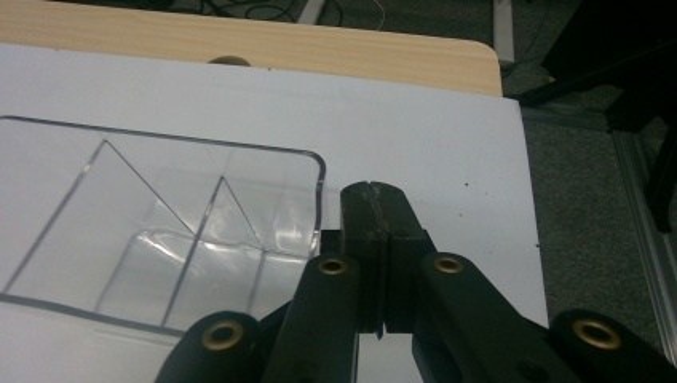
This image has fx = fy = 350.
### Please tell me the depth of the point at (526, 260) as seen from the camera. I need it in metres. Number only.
0.202

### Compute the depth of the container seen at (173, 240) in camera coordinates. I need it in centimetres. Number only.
21.5

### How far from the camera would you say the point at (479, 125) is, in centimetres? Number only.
25.4

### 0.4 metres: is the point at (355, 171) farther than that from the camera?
nope

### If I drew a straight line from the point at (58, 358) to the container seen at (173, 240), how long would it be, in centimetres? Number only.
8.0

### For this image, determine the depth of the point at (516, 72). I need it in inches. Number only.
47.0

